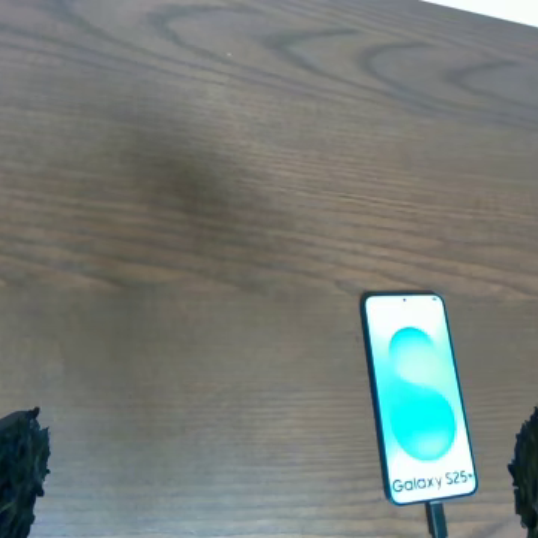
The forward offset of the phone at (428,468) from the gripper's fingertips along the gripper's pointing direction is 19 cm.
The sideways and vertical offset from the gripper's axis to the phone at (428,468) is 11 cm right and 22 cm down.
